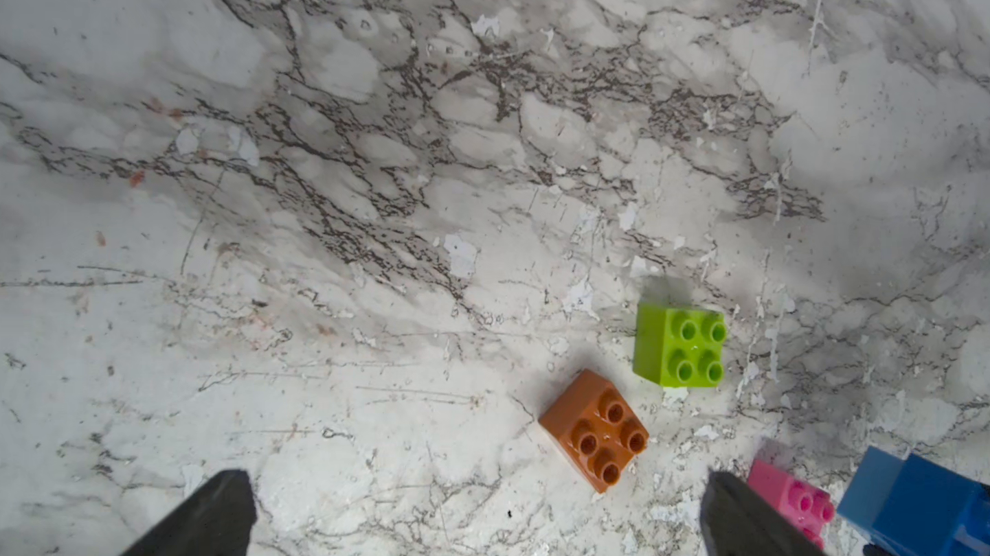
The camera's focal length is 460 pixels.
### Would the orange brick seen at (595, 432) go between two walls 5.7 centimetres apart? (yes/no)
Yes

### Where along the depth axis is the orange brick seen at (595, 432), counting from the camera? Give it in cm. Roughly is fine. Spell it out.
Nineteen centimetres

